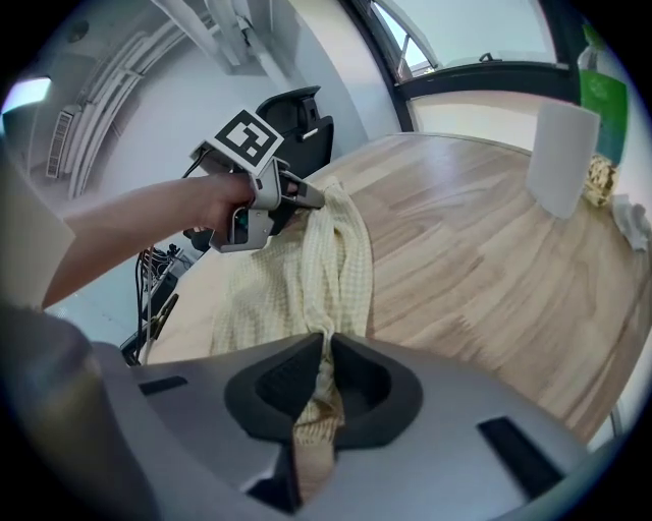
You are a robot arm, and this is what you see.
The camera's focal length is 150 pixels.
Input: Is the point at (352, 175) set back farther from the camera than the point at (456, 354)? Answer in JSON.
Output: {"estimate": true}
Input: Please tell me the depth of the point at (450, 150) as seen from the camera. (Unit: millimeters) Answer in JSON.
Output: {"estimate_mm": 210}
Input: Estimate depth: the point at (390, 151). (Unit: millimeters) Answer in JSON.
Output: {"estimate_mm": 321}
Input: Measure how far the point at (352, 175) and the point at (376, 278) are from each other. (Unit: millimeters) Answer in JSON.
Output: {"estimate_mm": 268}
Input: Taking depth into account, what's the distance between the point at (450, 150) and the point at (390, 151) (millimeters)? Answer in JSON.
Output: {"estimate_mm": 149}
